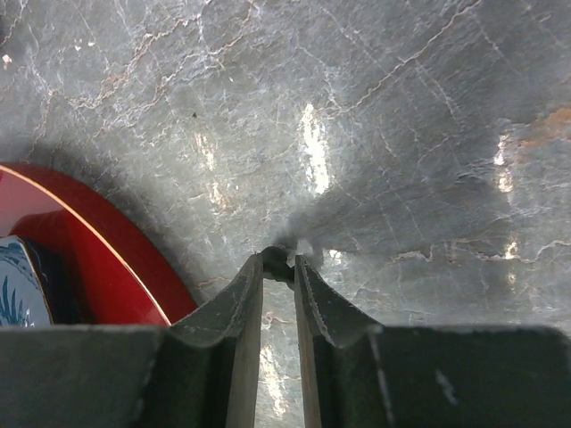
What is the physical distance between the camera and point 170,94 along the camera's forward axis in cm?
16.3

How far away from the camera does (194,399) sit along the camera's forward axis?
43 mm

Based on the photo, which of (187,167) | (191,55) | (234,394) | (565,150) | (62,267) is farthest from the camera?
(62,267)

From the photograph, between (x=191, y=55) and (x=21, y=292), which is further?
(x=21, y=292)

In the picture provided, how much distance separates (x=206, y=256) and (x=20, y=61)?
15.6 centimetres

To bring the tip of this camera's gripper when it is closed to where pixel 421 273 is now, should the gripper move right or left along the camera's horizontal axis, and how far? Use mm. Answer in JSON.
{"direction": "right", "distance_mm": 58}

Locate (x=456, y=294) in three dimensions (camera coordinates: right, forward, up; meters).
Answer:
(0.069, 0.139, -0.032)

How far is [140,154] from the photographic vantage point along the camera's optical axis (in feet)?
0.61

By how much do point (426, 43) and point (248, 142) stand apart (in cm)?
7.9

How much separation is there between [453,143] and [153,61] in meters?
0.13

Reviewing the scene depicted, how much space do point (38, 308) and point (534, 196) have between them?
298mm

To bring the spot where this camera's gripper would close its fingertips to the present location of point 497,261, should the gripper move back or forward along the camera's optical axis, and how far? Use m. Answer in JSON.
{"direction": "back", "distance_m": 0.022}

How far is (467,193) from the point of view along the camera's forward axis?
4.84 inches

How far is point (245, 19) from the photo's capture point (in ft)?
0.44

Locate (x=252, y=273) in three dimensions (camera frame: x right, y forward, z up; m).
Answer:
(-0.011, 0.118, -0.020)

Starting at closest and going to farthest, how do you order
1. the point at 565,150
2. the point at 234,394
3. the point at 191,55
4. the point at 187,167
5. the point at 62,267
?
the point at 234,394 < the point at 565,150 < the point at 191,55 < the point at 187,167 < the point at 62,267

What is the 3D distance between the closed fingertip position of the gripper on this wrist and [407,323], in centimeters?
6.3

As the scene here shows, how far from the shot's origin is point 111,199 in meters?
0.21

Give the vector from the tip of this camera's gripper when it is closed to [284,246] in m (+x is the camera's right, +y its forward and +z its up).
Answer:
(0.002, 0.018, 0.006)

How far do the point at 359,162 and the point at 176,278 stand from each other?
130 millimetres

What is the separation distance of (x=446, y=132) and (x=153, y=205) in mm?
153

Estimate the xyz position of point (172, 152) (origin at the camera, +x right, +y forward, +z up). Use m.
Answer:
(-0.056, 0.176, 0.031)

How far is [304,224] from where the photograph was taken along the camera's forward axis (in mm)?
157

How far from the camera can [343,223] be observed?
14.9 centimetres

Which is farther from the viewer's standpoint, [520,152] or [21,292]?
[21,292]

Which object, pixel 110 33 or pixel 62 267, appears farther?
pixel 62 267

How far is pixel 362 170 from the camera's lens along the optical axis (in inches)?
5.38
